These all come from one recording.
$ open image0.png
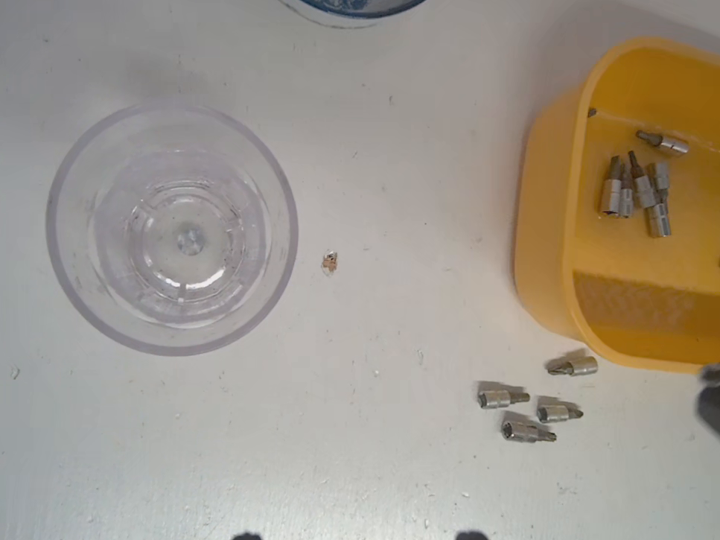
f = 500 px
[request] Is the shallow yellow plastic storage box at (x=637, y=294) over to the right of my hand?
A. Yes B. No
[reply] A. Yes
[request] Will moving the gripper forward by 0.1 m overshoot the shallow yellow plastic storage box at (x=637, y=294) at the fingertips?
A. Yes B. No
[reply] B. No
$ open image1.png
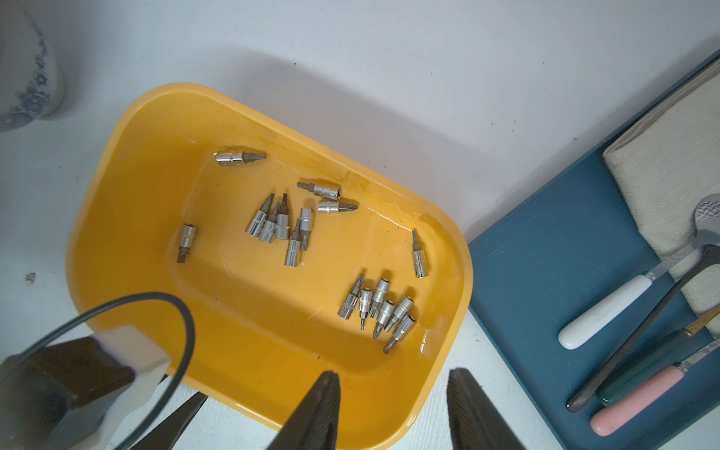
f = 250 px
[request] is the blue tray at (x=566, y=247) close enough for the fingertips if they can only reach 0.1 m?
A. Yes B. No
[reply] B. No
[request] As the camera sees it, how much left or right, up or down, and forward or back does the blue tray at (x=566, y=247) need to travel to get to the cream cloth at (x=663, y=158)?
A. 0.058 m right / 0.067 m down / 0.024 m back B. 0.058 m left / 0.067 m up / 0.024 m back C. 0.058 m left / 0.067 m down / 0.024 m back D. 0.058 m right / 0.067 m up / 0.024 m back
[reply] D. 0.058 m right / 0.067 m up / 0.024 m back
